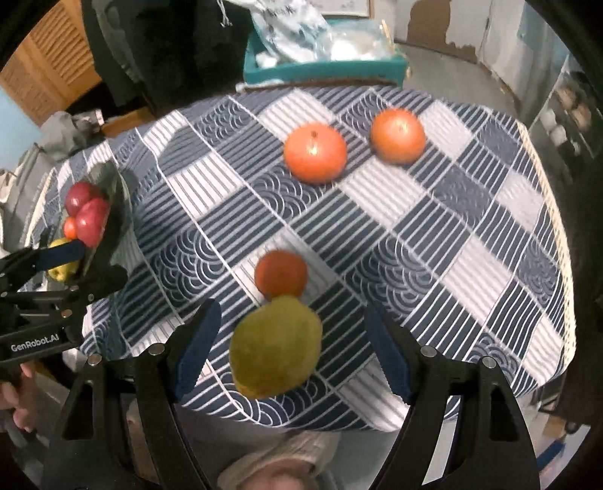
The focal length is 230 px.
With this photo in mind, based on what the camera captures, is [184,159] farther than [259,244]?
Yes

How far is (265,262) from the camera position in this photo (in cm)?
18.7

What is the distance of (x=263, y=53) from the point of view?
17.12 inches

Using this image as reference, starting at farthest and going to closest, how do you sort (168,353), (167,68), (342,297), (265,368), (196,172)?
(167,68)
(196,172)
(342,297)
(265,368)
(168,353)

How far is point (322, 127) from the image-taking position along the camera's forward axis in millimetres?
209

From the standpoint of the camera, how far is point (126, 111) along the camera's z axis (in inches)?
26.40

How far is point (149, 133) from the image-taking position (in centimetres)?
29.9

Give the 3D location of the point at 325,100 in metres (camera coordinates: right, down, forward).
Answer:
(0.044, -0.190, 0.264)

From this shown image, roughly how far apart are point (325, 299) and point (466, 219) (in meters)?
0.182

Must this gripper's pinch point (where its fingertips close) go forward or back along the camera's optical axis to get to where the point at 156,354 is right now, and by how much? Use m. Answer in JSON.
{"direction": "back", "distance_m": 0.062}

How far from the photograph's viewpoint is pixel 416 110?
9.74 inches

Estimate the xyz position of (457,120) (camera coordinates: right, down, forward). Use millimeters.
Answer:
(237, -177, 235)

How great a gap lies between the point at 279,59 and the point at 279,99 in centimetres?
27.4

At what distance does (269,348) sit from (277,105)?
0.942ft

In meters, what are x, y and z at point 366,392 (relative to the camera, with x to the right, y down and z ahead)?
(0.060, 0.119, 0.152)

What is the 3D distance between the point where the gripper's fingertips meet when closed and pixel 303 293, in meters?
0.082

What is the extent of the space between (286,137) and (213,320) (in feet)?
0.802

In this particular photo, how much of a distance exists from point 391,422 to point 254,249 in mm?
205

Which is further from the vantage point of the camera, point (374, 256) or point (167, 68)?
point (167, 68)

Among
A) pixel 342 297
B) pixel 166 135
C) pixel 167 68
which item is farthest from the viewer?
pixel 167 68

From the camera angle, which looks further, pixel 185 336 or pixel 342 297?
pixel 342 297

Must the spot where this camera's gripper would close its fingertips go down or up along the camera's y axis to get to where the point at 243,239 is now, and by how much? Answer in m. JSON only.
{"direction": "up", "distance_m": 0.041}

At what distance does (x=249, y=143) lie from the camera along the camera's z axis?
275 mm

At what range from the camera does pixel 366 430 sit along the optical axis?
0.134 meters

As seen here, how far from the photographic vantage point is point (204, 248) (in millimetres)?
234

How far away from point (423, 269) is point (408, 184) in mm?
99

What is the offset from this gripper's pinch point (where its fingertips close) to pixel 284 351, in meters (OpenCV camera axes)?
(-0.006, 0.032, 0.008)
